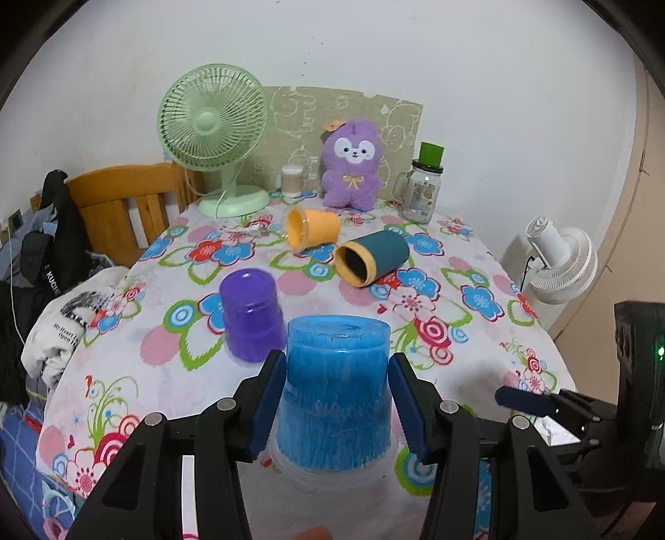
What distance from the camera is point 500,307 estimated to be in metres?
0.353

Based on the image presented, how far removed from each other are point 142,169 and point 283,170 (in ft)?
1.382

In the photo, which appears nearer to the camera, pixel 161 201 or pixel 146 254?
pixel 146 254

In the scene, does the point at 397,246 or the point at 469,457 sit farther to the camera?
the point at 397,246

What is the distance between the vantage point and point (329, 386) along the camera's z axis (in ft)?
0.297

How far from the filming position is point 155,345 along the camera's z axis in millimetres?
240

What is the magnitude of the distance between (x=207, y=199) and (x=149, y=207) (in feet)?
0.859

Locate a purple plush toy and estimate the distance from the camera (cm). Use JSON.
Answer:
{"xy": [353, 166], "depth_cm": 51.3}

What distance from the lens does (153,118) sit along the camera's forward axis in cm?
44.4

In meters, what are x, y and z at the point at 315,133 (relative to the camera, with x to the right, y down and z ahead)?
(-0.046, -0.384, 0.545)

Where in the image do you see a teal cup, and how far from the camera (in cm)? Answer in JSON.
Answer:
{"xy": [372, 258], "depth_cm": 32.6}

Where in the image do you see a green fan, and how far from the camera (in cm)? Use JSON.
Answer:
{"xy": [214, 137], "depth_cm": 35.4}

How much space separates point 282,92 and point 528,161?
2.453 feet

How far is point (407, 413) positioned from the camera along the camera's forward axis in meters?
0.080

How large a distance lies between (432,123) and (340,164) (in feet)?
0.933

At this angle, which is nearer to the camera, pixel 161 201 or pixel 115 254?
pixel 161 201

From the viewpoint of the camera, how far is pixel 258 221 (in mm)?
487

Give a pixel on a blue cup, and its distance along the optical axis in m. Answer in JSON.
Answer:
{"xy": [338, 391], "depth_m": 0.091}

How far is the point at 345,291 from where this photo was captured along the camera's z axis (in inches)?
13.58

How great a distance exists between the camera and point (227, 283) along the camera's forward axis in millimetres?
217

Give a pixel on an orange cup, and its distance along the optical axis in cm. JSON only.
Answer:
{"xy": [312, 229], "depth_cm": 37.7}

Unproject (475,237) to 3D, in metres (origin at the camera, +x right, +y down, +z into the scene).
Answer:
(0.346, -0.127, 0.549)

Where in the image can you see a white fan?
(561, 258)
